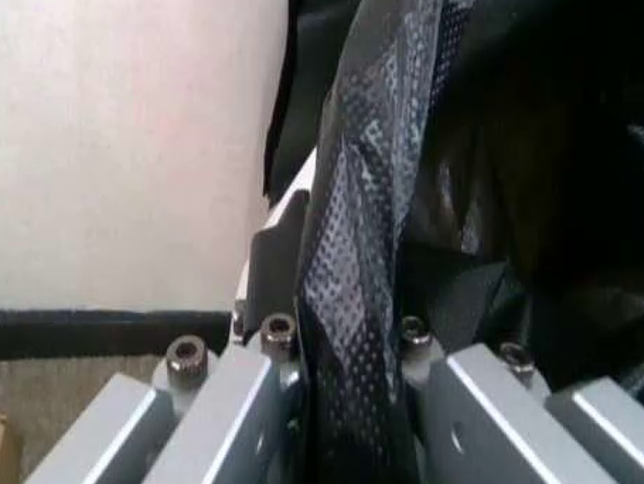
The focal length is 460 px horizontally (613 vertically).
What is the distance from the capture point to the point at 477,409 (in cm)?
7.8

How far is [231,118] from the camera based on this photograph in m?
0.343

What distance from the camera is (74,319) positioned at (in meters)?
0.415

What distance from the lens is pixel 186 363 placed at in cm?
8.8

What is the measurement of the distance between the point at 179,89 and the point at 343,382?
27.3cm

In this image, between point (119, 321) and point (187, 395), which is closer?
point (187, 395)

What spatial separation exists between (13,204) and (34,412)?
0.157 m

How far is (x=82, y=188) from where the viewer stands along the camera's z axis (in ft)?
1.124

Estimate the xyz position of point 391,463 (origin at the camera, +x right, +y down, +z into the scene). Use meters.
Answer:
(0.013, 0.031, 0.089)

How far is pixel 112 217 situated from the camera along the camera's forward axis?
0.364 metres

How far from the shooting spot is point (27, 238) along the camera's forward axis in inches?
13.93

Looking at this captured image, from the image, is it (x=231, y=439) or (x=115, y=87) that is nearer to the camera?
(x=231, y=439)

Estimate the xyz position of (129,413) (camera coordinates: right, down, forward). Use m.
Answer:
(-0.032, 0.022, 0.074)

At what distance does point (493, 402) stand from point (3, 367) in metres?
0.479

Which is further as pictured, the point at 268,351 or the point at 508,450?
the point at 268,351

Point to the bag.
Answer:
[520,88]

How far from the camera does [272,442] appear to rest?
3.42 inches

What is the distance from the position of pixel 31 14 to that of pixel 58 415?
27.6 centimetres
